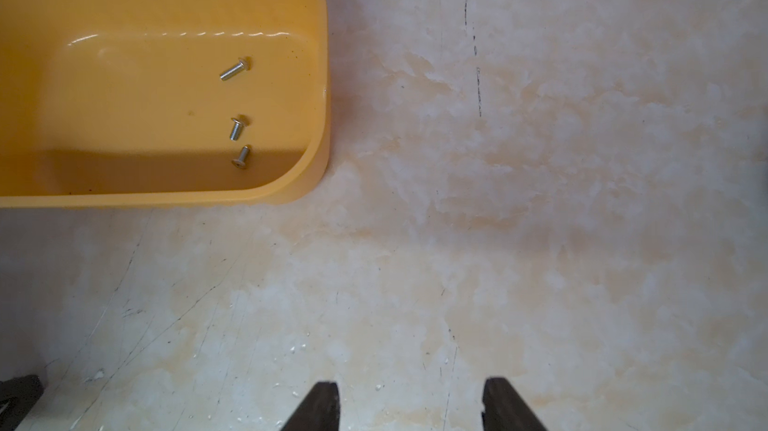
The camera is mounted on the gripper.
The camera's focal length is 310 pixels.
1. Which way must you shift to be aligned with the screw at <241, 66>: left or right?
Left.
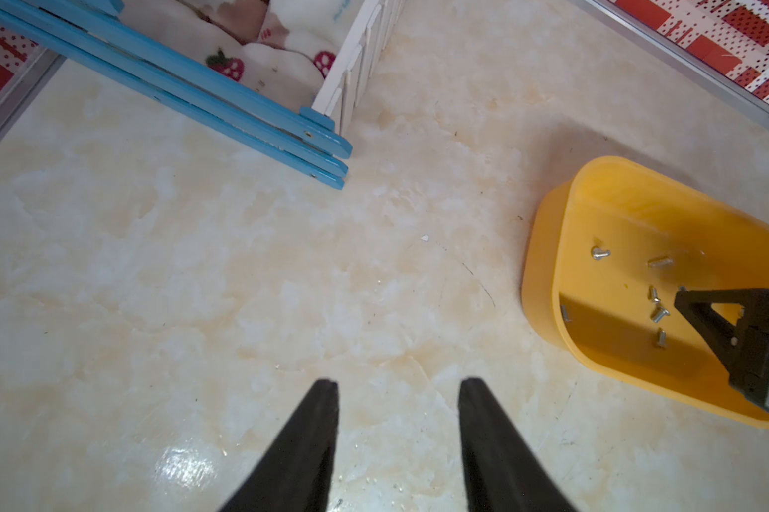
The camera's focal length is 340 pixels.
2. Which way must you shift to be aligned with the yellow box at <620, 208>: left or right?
Right.
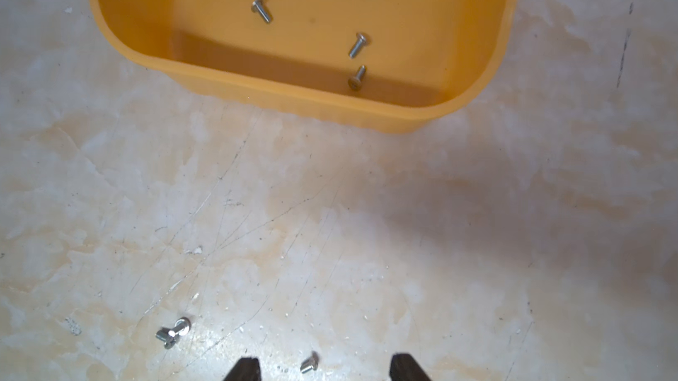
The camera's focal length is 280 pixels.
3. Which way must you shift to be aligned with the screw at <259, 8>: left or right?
Left.
